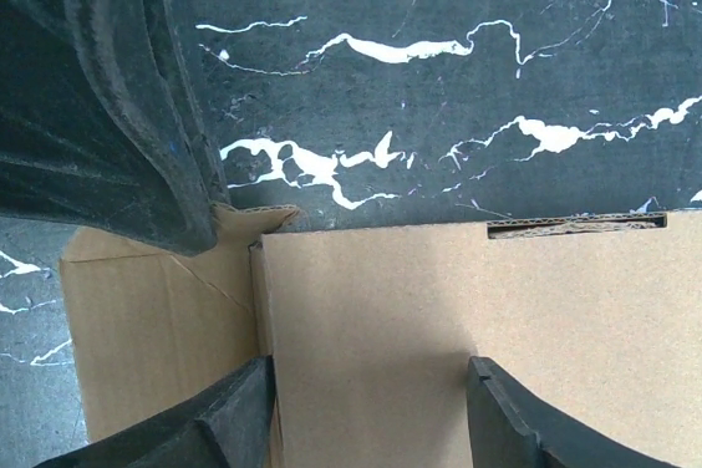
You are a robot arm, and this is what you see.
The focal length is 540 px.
How far is the box at (639, 311) laterally from where the fingertips are in cm? Roughly is fine. Positive means right.
8

Tell me the along-axis distance from the gripper's tips to the box at (639, 311). Give it in cm. Roughly is fine.
2

